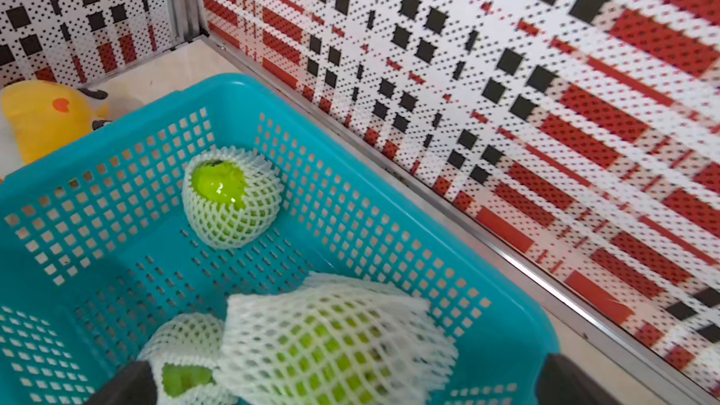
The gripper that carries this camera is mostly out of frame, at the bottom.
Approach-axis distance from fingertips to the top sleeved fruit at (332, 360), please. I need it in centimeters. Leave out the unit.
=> 8.1
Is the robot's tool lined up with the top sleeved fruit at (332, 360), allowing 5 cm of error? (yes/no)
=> No
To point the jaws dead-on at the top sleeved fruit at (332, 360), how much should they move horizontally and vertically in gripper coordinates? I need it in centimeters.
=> left: 0.5, down: 9.3
